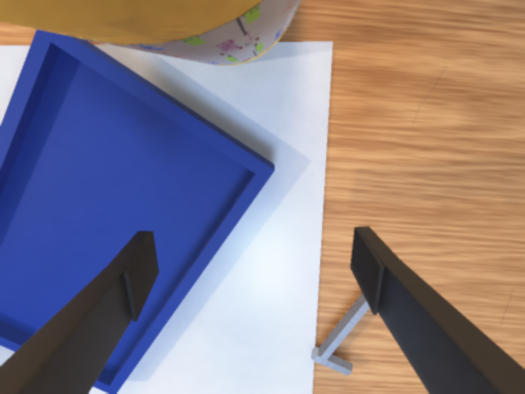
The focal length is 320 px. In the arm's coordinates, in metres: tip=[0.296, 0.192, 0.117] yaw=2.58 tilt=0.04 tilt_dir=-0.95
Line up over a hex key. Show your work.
Hex key: pixel (337, 337)
Where the gripper would land: (258, 199)
Gap right in the picture ≈ 0.048 m
Gap up in the picture ≈ -0.086 m
Picture right, in the arm's axes = (cos(yaw), sin(yaw)) = (cos(2.58), sin(2.58)) = (-0.846, 0.533)
Picture up, in the arm's axes = (-sin(yaw), cos(yaw)) = (-0.533, -0.846)
Move = gap right × picture right + gap up × picture up = 0.048 × (-0.846, 0.533) + (-0.086) × (-0.533, -0.846) = (0.005, 0.098) m
Goal = tip + move = (0.296, 0.192) + (0.005, 0.098) = (0.301, 0.290) m
Length of the move = √(0.005² + 0.098²) = 0.098 m
Lined up before the move (within 0.02 m)? 0.098 ≥ 0.02, so no
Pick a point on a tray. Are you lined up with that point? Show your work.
Tray: pixel (108, 190)
Where the gripper would land: (258, 199)
Gap right in the picture ≈ -0.078 m
Gap up in the picture ≈ 0.006 m
Picture right, in the arm's axes = (cos(yaw), sin(yaw)) = (cos(2.58), sin(2.58)) = (-0.846, 0.533)
Picture up, in the arm's axes = (-sin(yaw), cos(yaw)) = (-0.533, -0.846)
Move = gap right × picture right + gap up × picture up = -0.078 × (-0.846, 0.533) + 0.006 × (-0.533, -0.846) = (0.063, -0.047) m
Goal = tip + move = (0.296, 0.192) + (0.063, -0.047) = (0.359, 0.145) m
Length of the move = √(0.063² + (-0.047)²) = 0.079 m
Lined up (within 0.02 m)? 0.079 ≥ 0.02, so no
